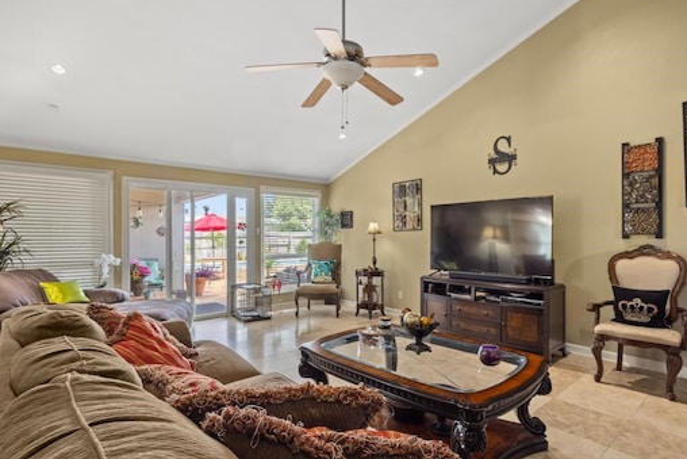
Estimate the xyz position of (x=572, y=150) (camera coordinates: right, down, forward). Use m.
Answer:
(2.45, -0.83, 4.03)

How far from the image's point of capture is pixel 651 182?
3.50 meters

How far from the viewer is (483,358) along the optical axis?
2.28 metres

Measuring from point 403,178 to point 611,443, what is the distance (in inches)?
167

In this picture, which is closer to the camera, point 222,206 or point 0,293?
point 0,293

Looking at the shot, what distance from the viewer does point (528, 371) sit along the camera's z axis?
6.74 ft

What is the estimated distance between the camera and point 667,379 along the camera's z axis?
282 centimetres

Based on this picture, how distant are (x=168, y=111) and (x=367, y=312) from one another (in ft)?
13.3

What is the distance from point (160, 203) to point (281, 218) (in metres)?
1.99

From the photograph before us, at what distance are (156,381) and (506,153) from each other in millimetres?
4514

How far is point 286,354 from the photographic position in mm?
3939

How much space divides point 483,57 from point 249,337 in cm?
445

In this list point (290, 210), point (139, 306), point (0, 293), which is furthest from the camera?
point (290, 210)

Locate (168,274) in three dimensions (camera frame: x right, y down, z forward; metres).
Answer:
(-2.61, 0.68, 5.57)

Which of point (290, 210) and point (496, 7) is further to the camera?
point (290, 210)

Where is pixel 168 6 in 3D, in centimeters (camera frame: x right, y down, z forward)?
(-141, -178, 312)

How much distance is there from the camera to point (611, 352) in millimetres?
3701

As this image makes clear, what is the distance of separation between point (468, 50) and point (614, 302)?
10.1ft

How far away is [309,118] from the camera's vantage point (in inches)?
201

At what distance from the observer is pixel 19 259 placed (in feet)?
14.6

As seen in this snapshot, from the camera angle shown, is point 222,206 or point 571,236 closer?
point 571,236

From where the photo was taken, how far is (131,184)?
5292 millimetres

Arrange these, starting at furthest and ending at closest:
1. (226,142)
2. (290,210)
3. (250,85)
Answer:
(290,210) > (226,142) > (250,85)
